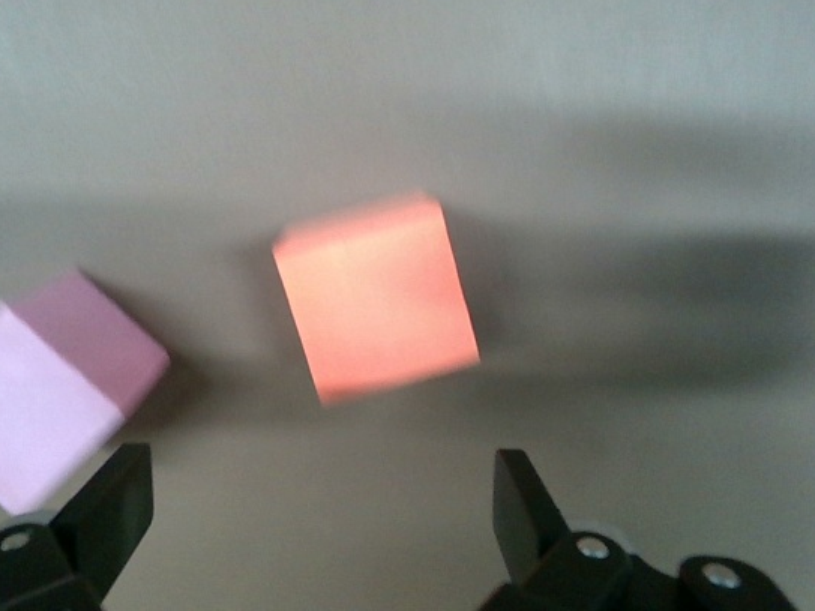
(1) Is the breadth of the orange foam cube located at (x=375, y=299) smaller than 4 inches? Reply YES or NO.
Solution: YES
(2) Depth estimate for the orange foam cube located at (x=375, y=299), please. [inches]
Solution: 8.3
